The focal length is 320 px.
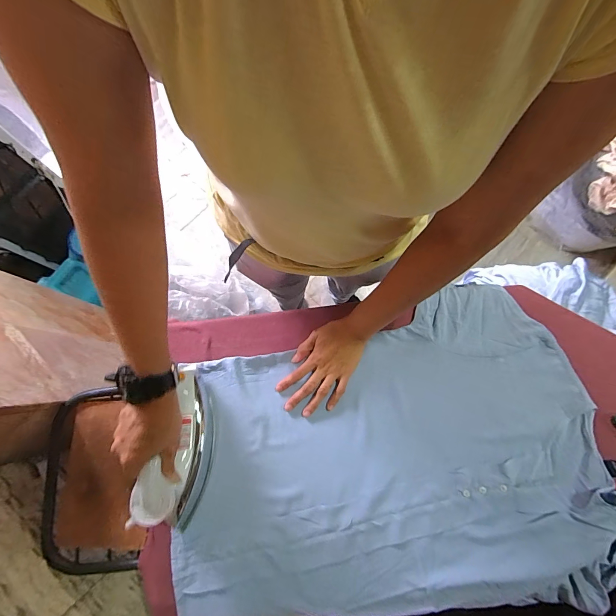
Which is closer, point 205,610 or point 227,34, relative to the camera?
point 227,34

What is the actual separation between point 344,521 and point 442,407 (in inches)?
9.45

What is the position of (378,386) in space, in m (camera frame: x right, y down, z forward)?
(0.120, 0.136, 0.540)

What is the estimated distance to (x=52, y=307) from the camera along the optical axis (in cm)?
79.7

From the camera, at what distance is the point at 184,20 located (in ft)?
0.577

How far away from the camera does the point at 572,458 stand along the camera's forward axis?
1.634ft

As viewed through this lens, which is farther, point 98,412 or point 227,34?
point 98,412

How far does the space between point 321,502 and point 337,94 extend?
518 mm

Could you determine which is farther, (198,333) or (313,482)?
(198,333)

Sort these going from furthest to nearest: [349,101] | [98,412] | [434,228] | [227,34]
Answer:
[98,412] > [434,228] > [349,101] > [227,34]

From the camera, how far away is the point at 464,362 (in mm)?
555

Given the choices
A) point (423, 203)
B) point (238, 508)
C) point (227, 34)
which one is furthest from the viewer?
point (238, 508)

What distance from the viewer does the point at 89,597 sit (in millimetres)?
487

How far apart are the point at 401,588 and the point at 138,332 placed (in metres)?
0.510

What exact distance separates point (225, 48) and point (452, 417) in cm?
55.3

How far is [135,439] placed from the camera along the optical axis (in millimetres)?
381

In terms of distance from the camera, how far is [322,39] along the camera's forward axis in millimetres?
182

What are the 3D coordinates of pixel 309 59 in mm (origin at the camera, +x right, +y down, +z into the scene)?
(1, -138, 190)

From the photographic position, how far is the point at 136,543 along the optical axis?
49.2 cm

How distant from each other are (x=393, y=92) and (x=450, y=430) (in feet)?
1.618

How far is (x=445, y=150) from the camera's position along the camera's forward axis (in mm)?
237

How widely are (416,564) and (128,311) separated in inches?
20.65

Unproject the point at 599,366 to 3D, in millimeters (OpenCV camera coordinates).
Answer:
(497, 104, 550)
